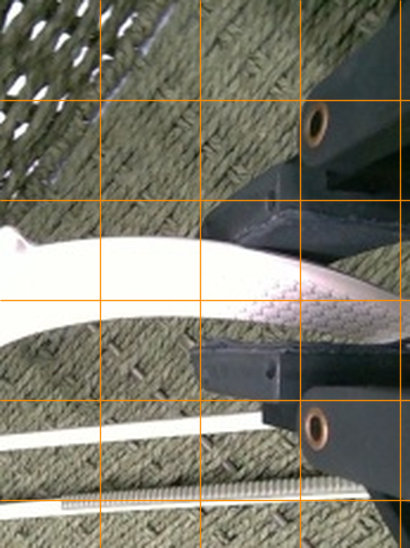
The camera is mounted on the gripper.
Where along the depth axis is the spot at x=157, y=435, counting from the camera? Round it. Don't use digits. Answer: Nineteen centimetres
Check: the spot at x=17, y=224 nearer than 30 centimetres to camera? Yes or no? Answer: Yes
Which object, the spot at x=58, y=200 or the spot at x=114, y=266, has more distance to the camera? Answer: The spot at x=58, y=200
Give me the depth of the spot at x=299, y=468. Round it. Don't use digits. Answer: Eighteen centimetres
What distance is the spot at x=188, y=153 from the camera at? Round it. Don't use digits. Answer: Eighteen centimetres
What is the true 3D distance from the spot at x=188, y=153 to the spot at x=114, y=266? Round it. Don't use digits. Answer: Ten centimetres
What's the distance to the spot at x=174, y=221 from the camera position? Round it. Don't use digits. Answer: Eighteen centimetres
